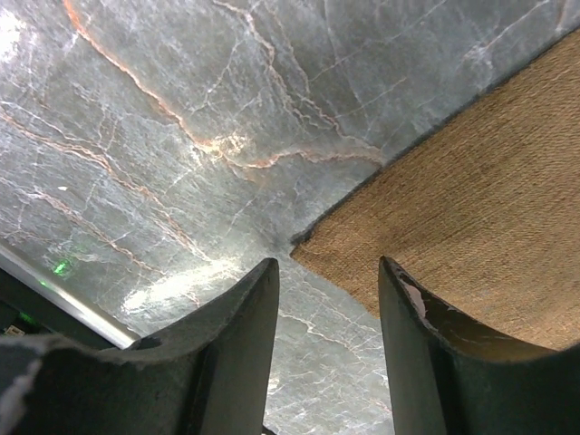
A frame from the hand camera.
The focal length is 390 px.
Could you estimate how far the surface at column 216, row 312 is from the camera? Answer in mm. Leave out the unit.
97

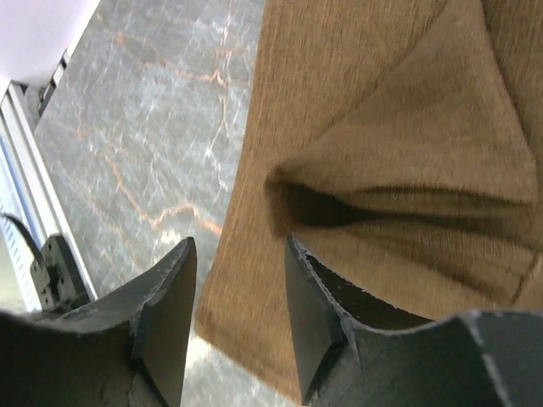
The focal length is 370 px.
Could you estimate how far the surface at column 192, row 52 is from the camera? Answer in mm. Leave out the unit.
264

